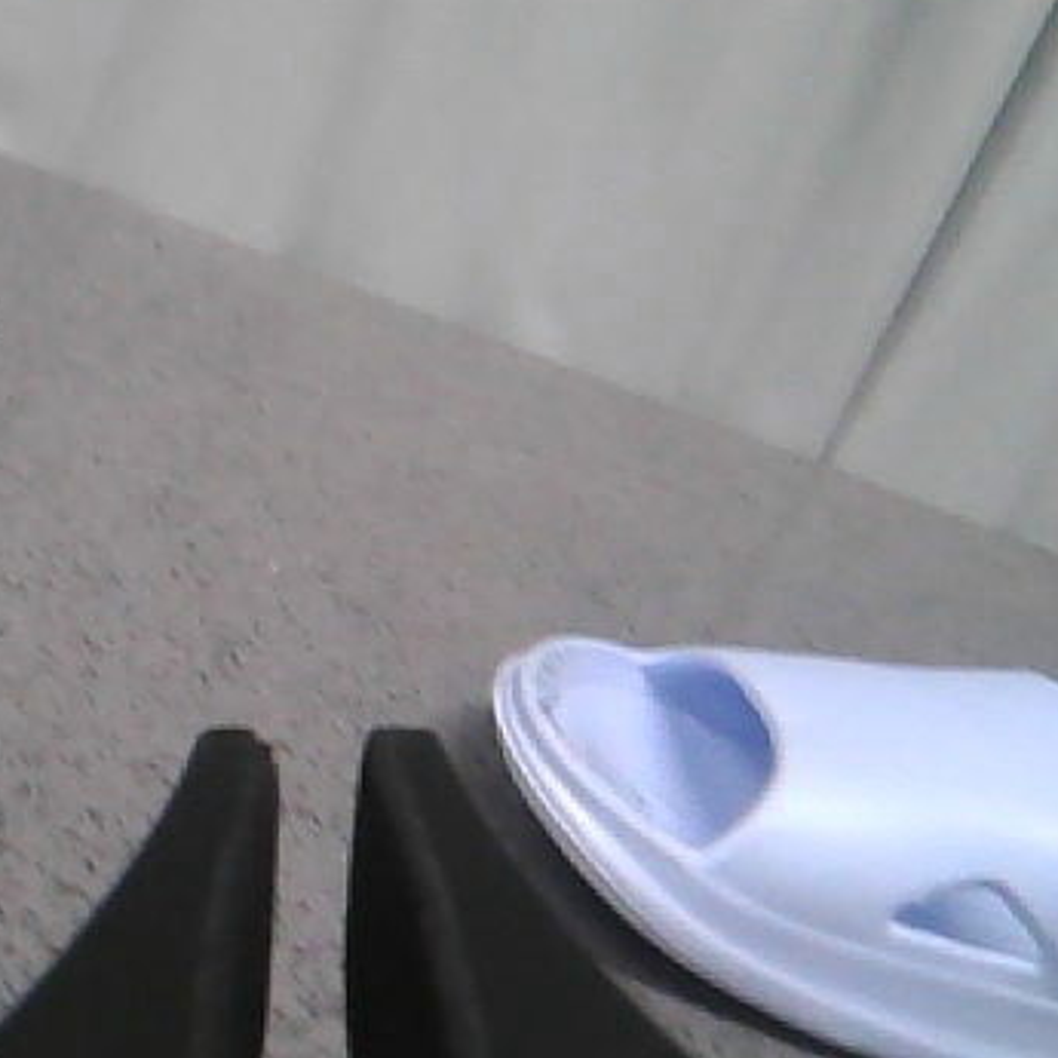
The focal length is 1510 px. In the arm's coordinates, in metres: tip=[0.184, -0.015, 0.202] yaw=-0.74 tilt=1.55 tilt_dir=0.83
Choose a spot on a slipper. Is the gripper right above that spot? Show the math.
Slipper: at (936, 872)
Spot straight below the gripper: below the image
Offset right in the image ~ 0.143 m
Offset up in the image ~ 0.128 m
Image right, in the arm's axes = (cos(yaw), sin(yaw)) = (cos(-0.74), sin(-0.74)) = (0.738, -0.674)
Image up, in the arm's axes = (-sin(yaw), cos(yaw)) = (0.674, 0.738)
Move = offset right * image right + offset up * image up = 0.143 * (0.738, -0.674) + 0.128 * (0.674, 0.738) = (0.192, -0.002) m
New position = tip + move = (0.184, -0.015) + (0.192, -0.002) = (0.376, -0.017) m
Length of the move = sqrt(0.192**2 + (-0.002)**2) = 0.192 m
Lined up (within 0.02 m)? 0.192 >= 0.02, so no
